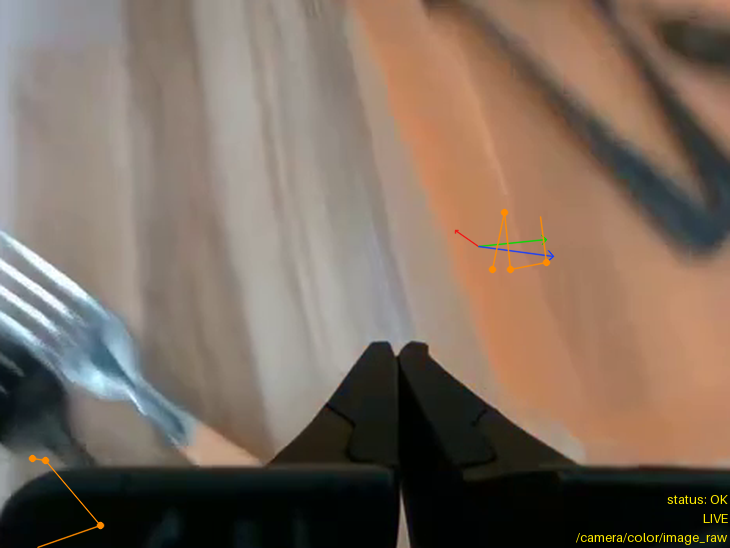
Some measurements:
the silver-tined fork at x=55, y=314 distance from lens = 16.4 centimeters.
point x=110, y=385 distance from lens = 15.8 centimeters.
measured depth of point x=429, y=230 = 18.2 centimeters.
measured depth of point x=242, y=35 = 20.5 centimeters.
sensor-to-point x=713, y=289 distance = 17.8 centimeters.
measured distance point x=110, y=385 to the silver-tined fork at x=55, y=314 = 3.2 centimeters.
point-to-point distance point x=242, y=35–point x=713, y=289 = 20.0 centimeters.
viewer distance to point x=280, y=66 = 20.1 centimeters.
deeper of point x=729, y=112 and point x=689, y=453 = Point x=729, y=112.
